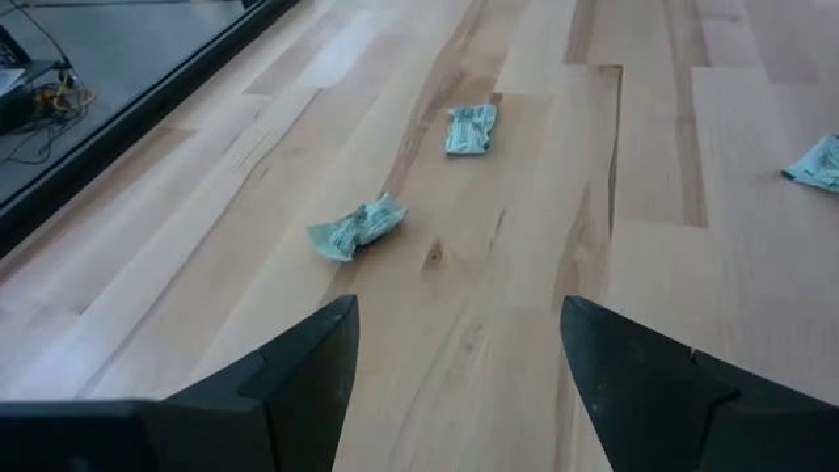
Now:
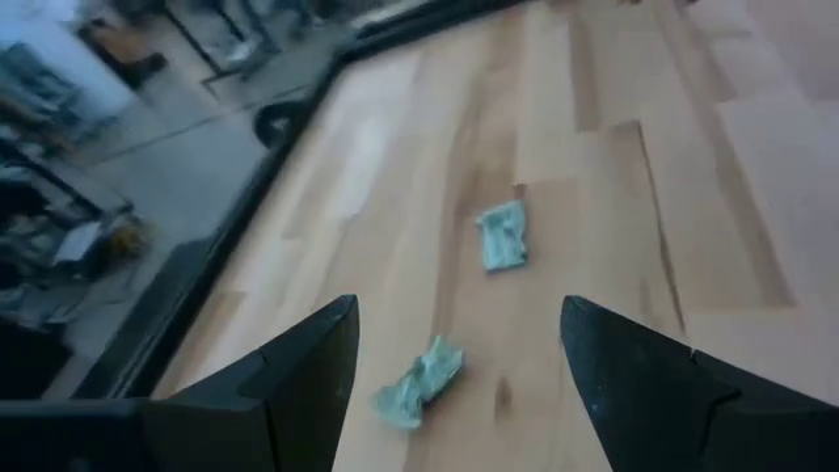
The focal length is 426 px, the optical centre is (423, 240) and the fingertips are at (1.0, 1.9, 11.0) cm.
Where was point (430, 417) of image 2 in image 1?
[361, 257]
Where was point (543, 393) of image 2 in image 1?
[471, 259]
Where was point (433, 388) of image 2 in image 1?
[370, 233]
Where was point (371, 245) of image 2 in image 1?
[339, 113]
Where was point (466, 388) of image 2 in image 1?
[401, 239]
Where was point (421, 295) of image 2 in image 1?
[378, 161]
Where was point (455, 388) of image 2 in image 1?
[391, 239]
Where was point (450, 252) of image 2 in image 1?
[416, 131]
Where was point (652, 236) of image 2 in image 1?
[606, 156]
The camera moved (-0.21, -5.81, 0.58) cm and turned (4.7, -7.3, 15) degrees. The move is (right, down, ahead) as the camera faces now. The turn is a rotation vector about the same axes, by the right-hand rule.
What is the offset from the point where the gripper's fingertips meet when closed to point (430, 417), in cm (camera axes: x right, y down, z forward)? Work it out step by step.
In image 1: (361, 257)
Lens distortion: small
Without the rotation = (361, 257) rotated by (-4.7, 7.3, -15) degrees = (426, 300)
Shift in y = 300 - 417 = -117 px
Pixels from centre = 300 - 240 = 60 px
Depth = (focal length × move down - pixels from centre × move ahead) / shift = (426 × (-5.81) - 60 × 0.58) / (-117) = (-2475.06 - 34.8) / (-117) = -2509.86 / (-117) = 21.5 cm
Right of the camera = (x - centre x) × depth / focal length = (430 - 423) × 21.5 / 426 = 0.4 cm
Down from the camera = (y - centre y) × depth / focal length = (417 - 240) × 21.5 / 426 = 8.9 cm
Offset = (right, down, depth) - fingertips = (0.4, 8.9, 21.5) - (1.0, 1.9, 11.0) = (-0.6, 7.0, 10.5) cm
Between the fingers? no
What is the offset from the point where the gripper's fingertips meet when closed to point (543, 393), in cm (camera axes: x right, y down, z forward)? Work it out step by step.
In image 1: (471, 259)
Lens distortion: small
Without the rotation = (471, 259) rotated by (-4.7, 7.3, -15) degrees = (535, 274)
Shift in y = 274 - 393 = -119 px
Pixels from centre = 274 - 240 = 34 px
Depth = (focal length × move down - pixels from centre × move ahead) / shift = (426 × (-5.81) - 34 × 0.58) / (-119) = (-2475.06 - 19.72) / (-119) = -2494.78 / (-119) = 21.0 cm
Right of the camera = (x - centre x) × depth / focal length = (543 - 423) × 21.0 / 426 = 5.9 cm
Down from the camera = (y - centre y) × depth / focal length = (393 - 240) × 21.0 / 426 = 7.5 cm
Offset = (right, down, depth) - fingertips = (5.9, 7.5, 21.0) - (1.0, 1.9, 11.0) = (4.9, 5.6, 10.0) cm
Between the fingers? no
